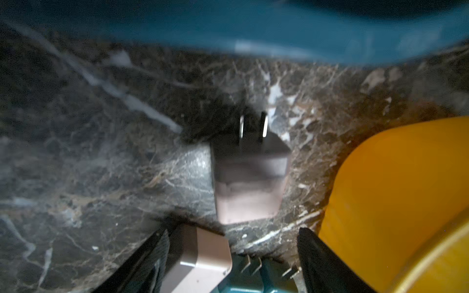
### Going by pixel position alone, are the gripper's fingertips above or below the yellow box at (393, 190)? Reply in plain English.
In the photo, the gripper's fingertips are below the yellow box at (393, 190).

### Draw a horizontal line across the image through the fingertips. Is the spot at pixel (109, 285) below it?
Yes.

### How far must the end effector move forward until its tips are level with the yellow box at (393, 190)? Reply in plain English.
Only counting the approach direction, the yellow box at (393, 190) is forward of the fingertip plane by 0.8 centimeters.

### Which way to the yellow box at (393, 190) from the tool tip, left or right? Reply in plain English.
The yellow box at (393, 190) is positioned to the gripper's right.

